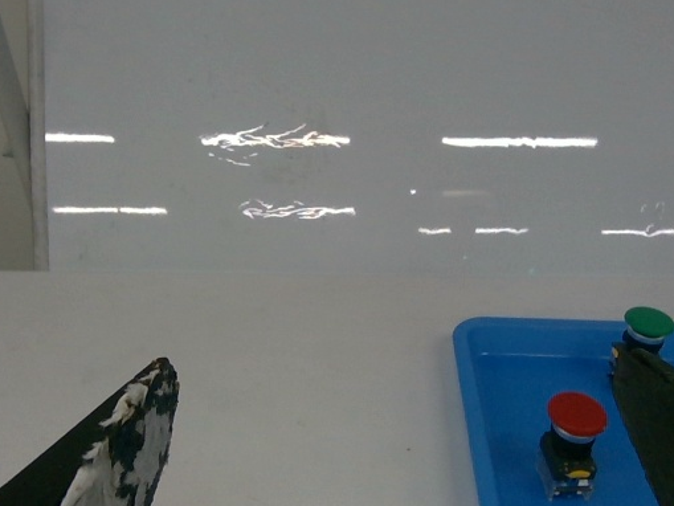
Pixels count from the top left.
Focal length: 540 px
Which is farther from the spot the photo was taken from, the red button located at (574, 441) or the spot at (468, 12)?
The spot at (468, 12)
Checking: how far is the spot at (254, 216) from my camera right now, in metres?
0.677 metres
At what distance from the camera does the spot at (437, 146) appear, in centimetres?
65.1 centimetres
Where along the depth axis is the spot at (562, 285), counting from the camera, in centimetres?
63.2 centimetres
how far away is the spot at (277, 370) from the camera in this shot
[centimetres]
51.6 centimetres
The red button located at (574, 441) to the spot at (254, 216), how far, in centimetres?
45.4 centimetres
